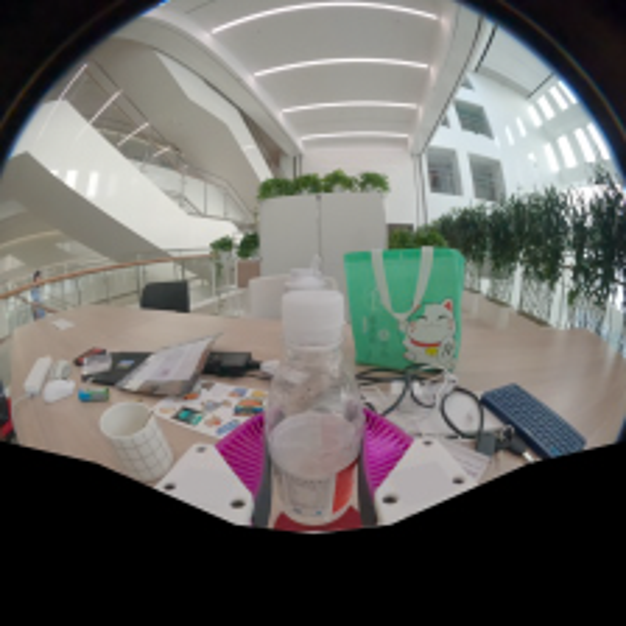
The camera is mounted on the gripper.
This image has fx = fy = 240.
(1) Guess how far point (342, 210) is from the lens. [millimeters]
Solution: 2622 millimeters
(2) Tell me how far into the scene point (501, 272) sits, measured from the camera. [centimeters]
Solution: 254.5 centimeters
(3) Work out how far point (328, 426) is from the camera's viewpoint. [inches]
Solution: 3.5 inches
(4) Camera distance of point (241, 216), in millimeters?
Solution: 6172 millimeters
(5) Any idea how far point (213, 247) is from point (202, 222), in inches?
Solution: 84.5 inches
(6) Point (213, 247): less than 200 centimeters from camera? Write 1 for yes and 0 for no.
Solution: 0
